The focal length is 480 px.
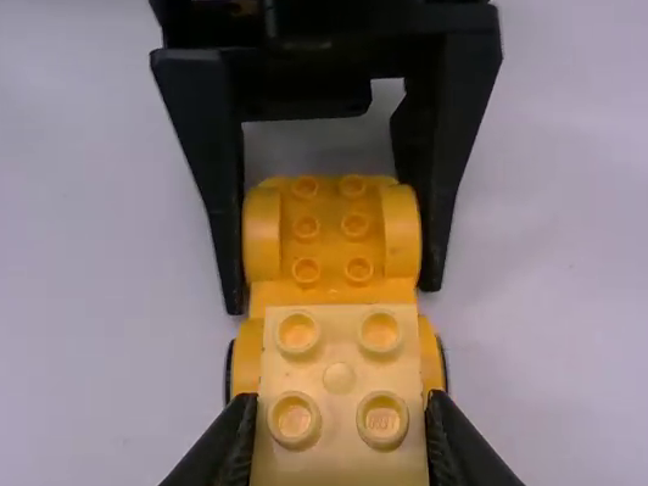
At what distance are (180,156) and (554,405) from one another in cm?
16.8

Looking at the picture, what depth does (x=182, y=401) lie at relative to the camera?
5.94 inches

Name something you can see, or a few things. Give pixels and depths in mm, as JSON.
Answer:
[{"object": "yellow block", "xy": [339, 415], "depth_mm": 88}]

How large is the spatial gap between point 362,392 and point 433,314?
0.265 ft

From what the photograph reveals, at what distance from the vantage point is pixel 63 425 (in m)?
0.147

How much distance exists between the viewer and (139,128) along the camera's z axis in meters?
0.209

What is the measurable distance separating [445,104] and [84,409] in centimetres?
14.4

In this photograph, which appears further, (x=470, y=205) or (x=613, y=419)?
(x=470, y=205)

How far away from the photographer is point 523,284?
171mm

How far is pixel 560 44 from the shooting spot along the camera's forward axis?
0.784ft

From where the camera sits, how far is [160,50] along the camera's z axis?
12.7 centimetres

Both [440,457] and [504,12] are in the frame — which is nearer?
[440,457]

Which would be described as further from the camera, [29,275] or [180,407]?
[29,275]

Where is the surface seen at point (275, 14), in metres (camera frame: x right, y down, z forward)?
(-0.013, -0.061, 0.128)

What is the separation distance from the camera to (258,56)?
0.140 m

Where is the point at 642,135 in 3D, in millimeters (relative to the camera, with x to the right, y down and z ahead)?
(143, -48, 208)

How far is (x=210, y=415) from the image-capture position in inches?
5.84

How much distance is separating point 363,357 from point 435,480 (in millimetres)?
25
